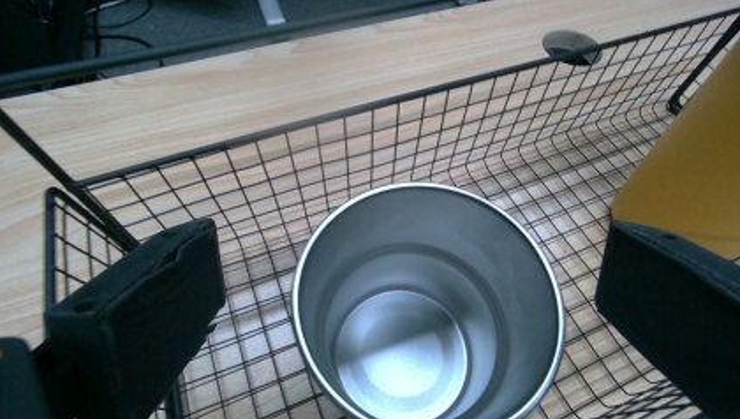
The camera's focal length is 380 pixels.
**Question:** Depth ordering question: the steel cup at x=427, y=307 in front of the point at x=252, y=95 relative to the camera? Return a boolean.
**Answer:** true

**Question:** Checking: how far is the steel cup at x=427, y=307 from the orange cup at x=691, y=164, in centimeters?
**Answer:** It's about 13.4 centimeters.

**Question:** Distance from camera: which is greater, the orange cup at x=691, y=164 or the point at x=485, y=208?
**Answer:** The orange cup at x=691, y=164 is the more distant one.

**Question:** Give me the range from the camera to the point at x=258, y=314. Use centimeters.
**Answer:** About 19.0 centimeters.

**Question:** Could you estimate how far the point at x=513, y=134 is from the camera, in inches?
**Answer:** It's 10.3 inches away.

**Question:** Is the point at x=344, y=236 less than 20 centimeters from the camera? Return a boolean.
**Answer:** true

